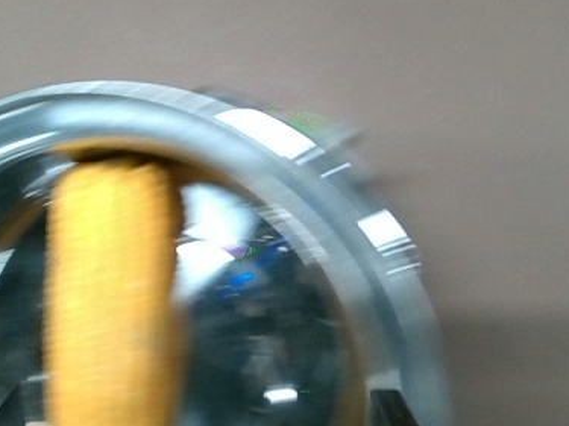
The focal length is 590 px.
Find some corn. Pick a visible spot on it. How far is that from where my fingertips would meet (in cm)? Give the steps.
Where the fingertips would meet: pixel (201, 402), depth ~ 16.4 cm
Corn: pixel (113, 213), depth ~ 21.2 cm
Forward = object depth - fingertip depth = 21.2 - 16.4 = 4.8 cm
Right of the fingertips ~ -3.5 cm
Down from the fingertips ~ -5.1 cm
Straight-line distance = sqrt(forward**2 + right**2 + down**2) = sqrt(4.8**2 + (-3.5)**2 + (-5.1)**2) = 7.8 cm
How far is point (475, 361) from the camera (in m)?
0.315
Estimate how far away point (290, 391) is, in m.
0.273
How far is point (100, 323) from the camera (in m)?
0.208
